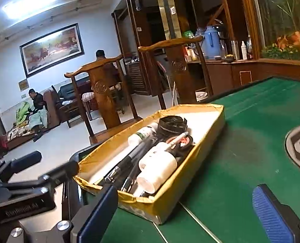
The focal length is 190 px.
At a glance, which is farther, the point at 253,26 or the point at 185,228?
the point at 253,26

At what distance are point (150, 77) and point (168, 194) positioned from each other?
157.09 inches

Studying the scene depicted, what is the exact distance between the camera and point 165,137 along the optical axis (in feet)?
1.31

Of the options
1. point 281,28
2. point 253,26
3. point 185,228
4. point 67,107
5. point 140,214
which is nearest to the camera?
point 185,228

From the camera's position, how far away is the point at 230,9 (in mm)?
1389

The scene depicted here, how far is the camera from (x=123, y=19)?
180.14 inches

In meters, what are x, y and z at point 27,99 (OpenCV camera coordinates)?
(-3.226, -0.617, 4.059)

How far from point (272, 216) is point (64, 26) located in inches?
225.59

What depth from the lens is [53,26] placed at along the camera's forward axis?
426.8cm

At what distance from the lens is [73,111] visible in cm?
399.2

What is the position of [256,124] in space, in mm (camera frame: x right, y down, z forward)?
(232, 4, 360)

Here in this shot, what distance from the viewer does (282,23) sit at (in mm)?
1042

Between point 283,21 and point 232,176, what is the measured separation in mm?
1475

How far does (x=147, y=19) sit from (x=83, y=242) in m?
4.35

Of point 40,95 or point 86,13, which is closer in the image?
point 40,95

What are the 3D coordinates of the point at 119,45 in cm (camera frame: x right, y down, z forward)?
(-90.0, -211.0, 489.0)

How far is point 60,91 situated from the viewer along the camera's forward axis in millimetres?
4279

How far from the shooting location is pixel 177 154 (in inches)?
12.68

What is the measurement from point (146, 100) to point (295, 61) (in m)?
3.23

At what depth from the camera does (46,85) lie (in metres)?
4.49

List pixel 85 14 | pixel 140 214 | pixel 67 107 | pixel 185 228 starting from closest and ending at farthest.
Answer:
pixel 185 228 < pixel 140 214 < pixel 67 107 < pixel 85 14
